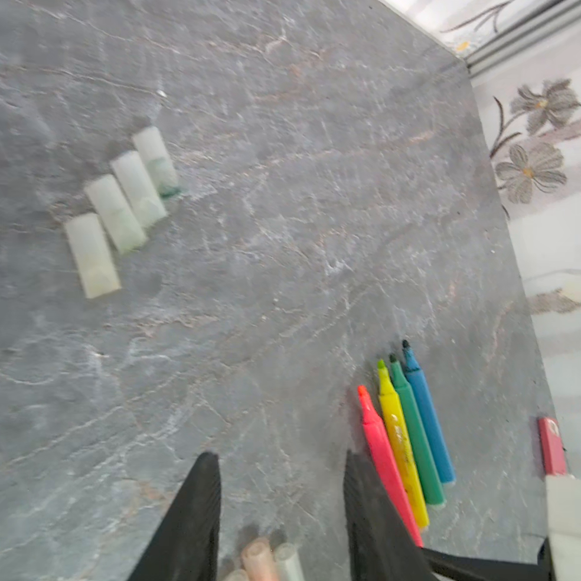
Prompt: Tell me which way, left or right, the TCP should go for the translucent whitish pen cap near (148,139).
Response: left

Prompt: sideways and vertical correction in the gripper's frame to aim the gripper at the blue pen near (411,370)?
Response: right: 0.113 meters, then down: 0.158 meters

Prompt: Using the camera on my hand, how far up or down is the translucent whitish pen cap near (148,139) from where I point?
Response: up: 0.039 meters

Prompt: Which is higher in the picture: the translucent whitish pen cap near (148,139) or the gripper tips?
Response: the translucent whitish pen cap near (148,139)

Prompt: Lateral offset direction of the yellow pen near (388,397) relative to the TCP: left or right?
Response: right

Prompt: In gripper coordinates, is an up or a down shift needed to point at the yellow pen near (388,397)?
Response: down

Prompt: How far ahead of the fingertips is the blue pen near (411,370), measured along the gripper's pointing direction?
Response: approx. 0.199 meters

